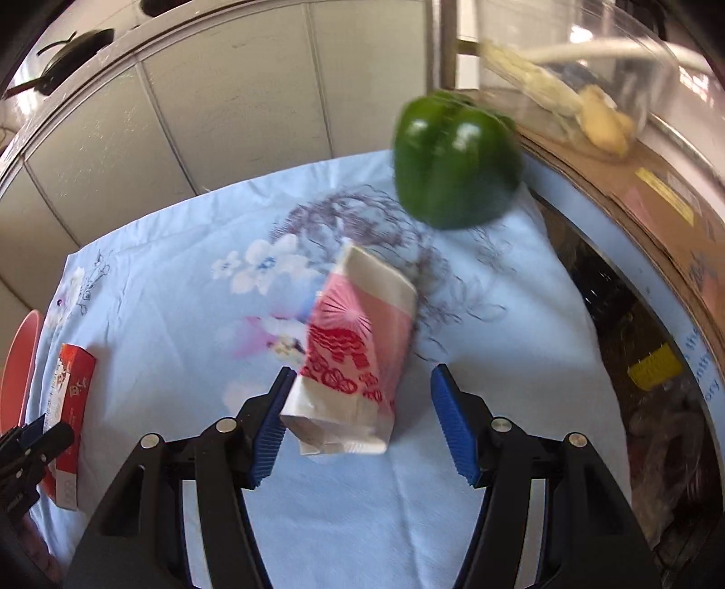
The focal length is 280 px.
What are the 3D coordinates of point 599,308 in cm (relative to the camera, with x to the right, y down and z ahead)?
(45.0, 1.9, 38.9)

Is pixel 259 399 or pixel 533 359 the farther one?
pixel 533 359

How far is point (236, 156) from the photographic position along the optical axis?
0.602 m

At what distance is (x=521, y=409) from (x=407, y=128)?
15.8 centimetres

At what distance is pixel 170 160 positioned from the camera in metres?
0.502

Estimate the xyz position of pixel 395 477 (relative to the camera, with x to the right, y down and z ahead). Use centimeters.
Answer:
(1.5, 7.8, 10.4)

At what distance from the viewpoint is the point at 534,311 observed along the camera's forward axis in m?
0.137

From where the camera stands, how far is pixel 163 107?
1.300 ft

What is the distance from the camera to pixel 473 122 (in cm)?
11.2

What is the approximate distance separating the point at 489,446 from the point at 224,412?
12.6 centimetres

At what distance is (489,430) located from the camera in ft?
0.231

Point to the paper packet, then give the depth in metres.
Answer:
[358, 354], 0.105 metres

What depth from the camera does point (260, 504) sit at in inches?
3.91

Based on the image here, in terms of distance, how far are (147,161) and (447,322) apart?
2.428 ft

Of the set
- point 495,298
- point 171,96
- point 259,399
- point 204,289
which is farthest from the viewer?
point 171,96

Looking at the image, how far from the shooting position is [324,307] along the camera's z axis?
11.2 centimetres

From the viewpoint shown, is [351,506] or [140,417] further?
[140,417]
